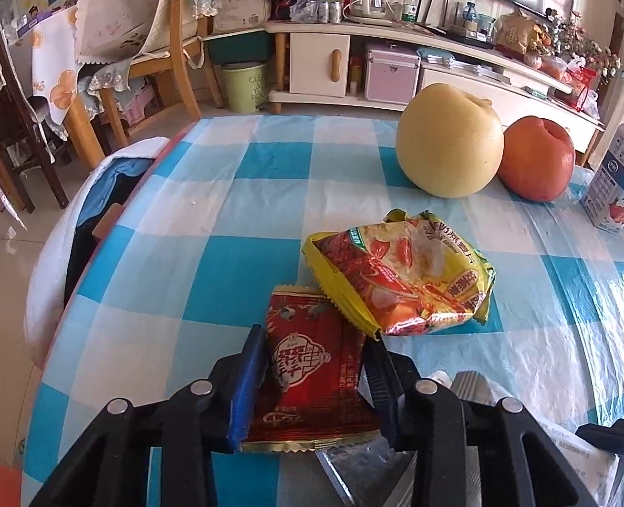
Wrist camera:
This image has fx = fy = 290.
Does this frame include the yellow-red chip bag? Answer yes or no.
Yes
Measure the straight-line distance from the blue-checked tablecloth at pixel (204,252) to the spot at (297,213). (Unit: meters)
0.061 m
